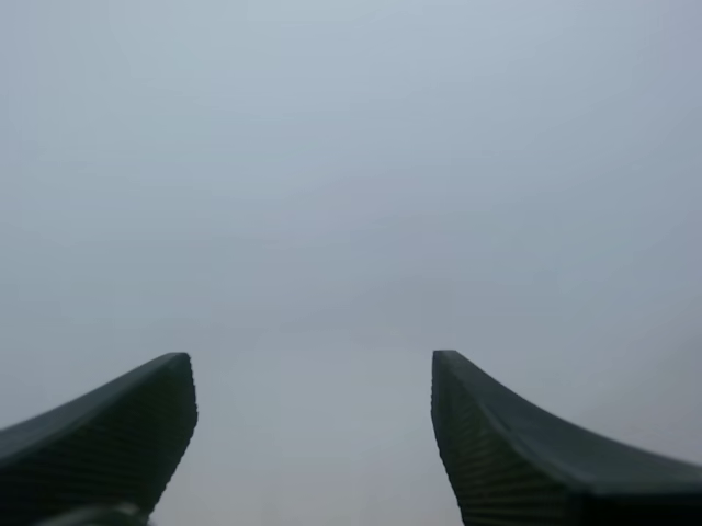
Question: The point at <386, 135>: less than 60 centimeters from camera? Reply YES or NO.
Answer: YES

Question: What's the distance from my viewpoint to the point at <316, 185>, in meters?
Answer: It's about 0.259 meters away.

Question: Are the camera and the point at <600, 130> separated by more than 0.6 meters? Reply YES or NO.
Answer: NO

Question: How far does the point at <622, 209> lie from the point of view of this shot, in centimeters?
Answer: About 26.7 centimeters from the camera.

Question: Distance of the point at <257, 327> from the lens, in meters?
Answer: I'd say 0.300 meters.

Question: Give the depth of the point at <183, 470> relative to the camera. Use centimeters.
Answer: Somewhere near 36.3 centimeters.

